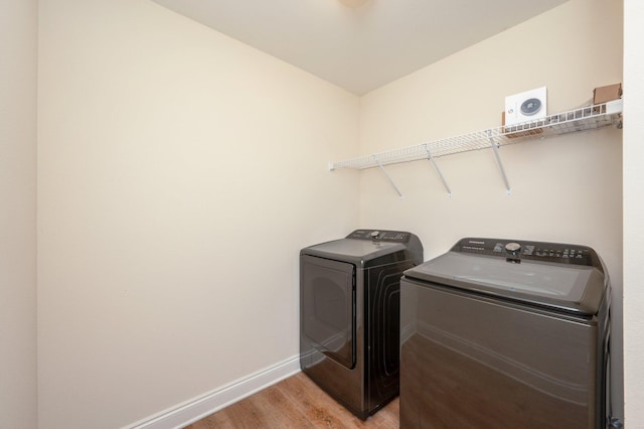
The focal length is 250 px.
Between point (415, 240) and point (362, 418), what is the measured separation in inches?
50.0

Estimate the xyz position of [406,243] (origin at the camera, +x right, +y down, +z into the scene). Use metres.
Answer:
(0.66, 0.23, 1.96)

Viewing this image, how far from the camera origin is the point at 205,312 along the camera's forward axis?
5.45 feet

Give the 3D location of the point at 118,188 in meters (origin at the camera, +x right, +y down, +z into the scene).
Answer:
(-1.12, -0.14, 1.36)

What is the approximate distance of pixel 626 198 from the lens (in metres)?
0.76

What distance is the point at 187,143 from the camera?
5.21 feet

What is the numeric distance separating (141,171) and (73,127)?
13.1 inches

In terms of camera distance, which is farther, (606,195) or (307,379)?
(307,379)

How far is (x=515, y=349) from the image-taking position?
0.91 meters

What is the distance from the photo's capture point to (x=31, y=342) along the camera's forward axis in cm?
106

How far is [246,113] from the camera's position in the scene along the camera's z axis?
6.02ft

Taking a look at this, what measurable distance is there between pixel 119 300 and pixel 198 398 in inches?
32.5

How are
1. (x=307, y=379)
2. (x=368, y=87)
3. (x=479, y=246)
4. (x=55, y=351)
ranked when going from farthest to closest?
(x=368, y=87) → (x=307, y=379) → (x=479, y=246) → (x=55, y=351)

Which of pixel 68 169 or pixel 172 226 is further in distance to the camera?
pixel 172 226

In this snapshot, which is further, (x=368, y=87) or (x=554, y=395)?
(x=368, y=87)

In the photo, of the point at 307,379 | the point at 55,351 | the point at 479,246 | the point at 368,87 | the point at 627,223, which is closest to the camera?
the point at 627,223

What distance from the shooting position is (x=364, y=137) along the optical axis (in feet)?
8.52

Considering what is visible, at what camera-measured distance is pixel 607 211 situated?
129 cm

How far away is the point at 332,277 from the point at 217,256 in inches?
32.0

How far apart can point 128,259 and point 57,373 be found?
0.59 m

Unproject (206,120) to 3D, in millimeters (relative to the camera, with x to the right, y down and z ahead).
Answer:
(-769, -628, 1657)

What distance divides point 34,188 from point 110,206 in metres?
0.28

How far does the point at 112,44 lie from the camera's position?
1.33m
